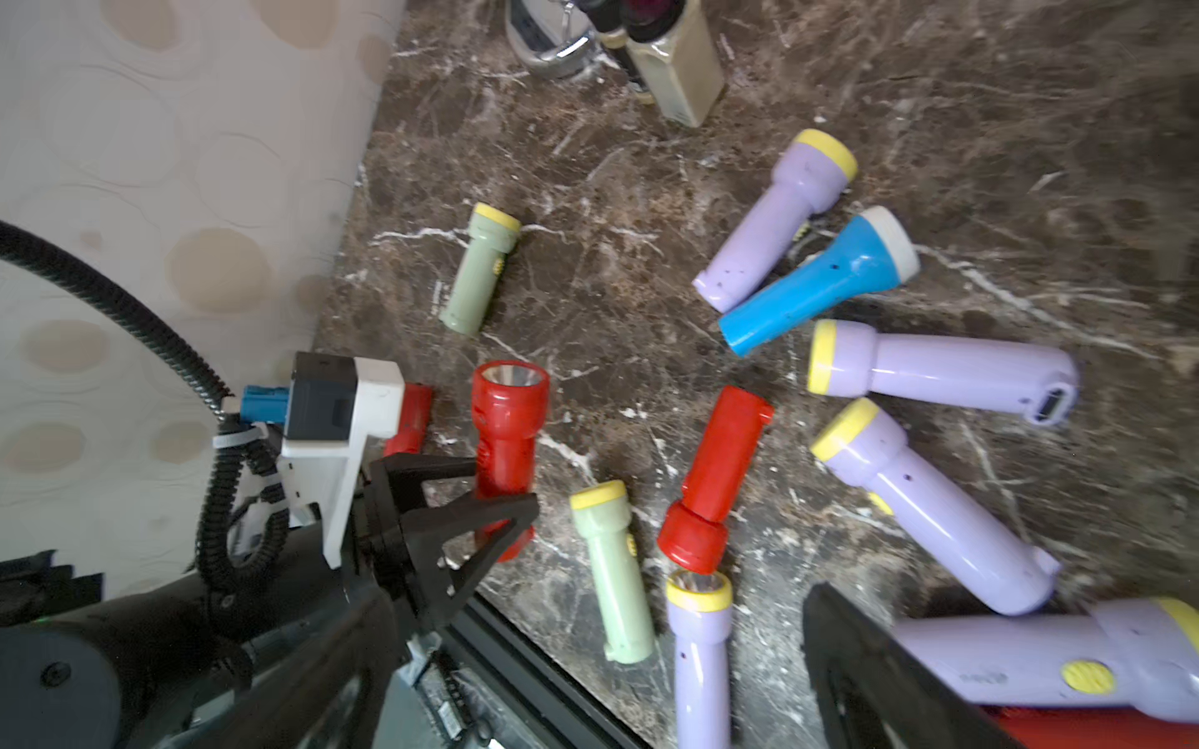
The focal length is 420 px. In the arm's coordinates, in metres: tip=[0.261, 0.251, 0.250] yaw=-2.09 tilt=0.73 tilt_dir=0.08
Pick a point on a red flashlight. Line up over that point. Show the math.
Red flashlight: at (693, 537)
Where the gripper would land: (747, 485)
Gap right in the picture ≈ -0.031 m
Gap up in the picture ≈ -0.029 m
Picture right, in the arm's axes = (cos(yaw), sin(yaw)) = (cos(-2.09), sin(-2.09)) = (-0.496, -0.868)
Picture up, in the arm's axes = (-sin(yaw), cos(yaw)) = (0.868, -0.496)
Move = gap right × picture right + gap up × picture up = -0.031 × (-0.496, -0.868) + (-0.029) × (0.868, -0.496) = (-0.010, 0.041) m
New position = tip + move = (0.261, 0.251) + (-0.010, 0.041) = (0.251, 0.292) m
Distance to move = √((-0.010)² + 0.041²) = 0.042 m
Lined up to begin with (within 0.02 m)? 0.042 ≥ 0.02, so no
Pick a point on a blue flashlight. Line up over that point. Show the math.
Blue flashlight: at (868, 261)
Where the gripper would land: (747, 485)
Gap right in the picture ≈ 0.079 m
Gap up in the picture ≈ 0.132 m
Picture right, in the arm's axes = (cos(yaw), sin(yaw)) = (cos(-2.09), sin(-2.09)) = (-0.496, -0.868)
Picture up, in the arm's axes = (-sin(yaw), cos(yaw)) = (0.868, -0.496)
Move = gap right × picture right + gap up × picture up = 0.079 × (-0.496, -0.868) + 0.132 × (0.868, -0.496) = (0.075, -0.134) m
New position = tip + move = (0.261, 0.251) + (0.075, -0.134) = (0.336, 0.117) m
Distance to move = √(0.075² + (-0.134)²) = 0.154 m
Lined up to begin with (within 0.02 m)? 0.154 ≥ 0.02, so no
